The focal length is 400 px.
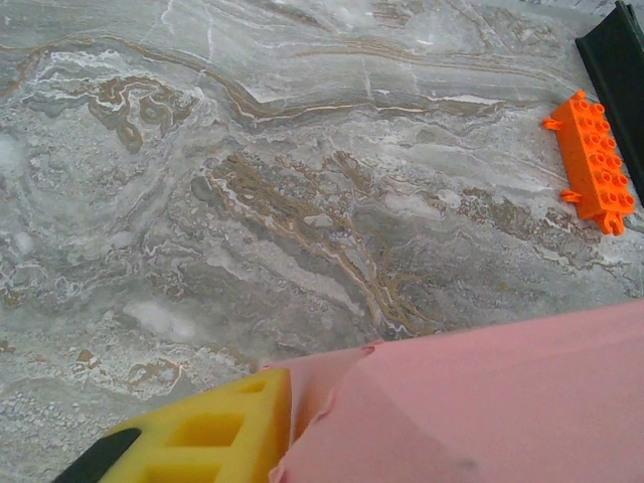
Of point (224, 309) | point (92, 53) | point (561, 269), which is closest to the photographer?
point (224, 309)

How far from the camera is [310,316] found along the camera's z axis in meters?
0.206

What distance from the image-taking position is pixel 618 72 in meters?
0.340

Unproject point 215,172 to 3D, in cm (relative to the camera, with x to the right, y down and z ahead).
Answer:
(-6.1, -3.8, 21.8)

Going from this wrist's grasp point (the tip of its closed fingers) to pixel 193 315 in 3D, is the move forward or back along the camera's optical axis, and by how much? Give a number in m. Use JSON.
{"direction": "forward", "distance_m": 0.096}

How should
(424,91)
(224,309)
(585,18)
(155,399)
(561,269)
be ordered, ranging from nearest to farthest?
(155,399)
(224,309)
(561,269)
(424,91)
(585,18)

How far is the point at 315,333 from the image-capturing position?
0.669 ft

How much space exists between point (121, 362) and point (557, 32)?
0.446m

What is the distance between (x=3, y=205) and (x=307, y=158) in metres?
0.154

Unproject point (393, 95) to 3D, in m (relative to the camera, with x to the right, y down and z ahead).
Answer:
(0.047, -0.104, 0.278)

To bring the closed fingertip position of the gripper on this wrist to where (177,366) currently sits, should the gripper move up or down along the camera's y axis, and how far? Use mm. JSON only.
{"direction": "down", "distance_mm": 22}

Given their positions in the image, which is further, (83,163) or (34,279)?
(83,163)

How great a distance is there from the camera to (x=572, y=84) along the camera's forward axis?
1.143 feet

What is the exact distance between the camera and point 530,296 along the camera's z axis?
25.3 centimetres

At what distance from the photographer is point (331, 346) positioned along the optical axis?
20.4 cm

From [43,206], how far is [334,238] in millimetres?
146

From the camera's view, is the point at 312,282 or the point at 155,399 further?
the point at 312,282

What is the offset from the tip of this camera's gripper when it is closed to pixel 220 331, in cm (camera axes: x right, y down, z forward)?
(-5.3, 0.8, 9.8)

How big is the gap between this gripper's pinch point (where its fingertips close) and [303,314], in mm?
113

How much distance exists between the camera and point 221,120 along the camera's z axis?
0.231m

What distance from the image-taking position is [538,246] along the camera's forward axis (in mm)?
270

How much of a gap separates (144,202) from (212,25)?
13.2 cm

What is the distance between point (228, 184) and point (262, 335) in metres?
0.084

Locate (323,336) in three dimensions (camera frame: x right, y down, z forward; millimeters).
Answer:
(-2, 49, 205)

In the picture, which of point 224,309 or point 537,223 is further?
point 537,223

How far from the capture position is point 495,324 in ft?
0.781
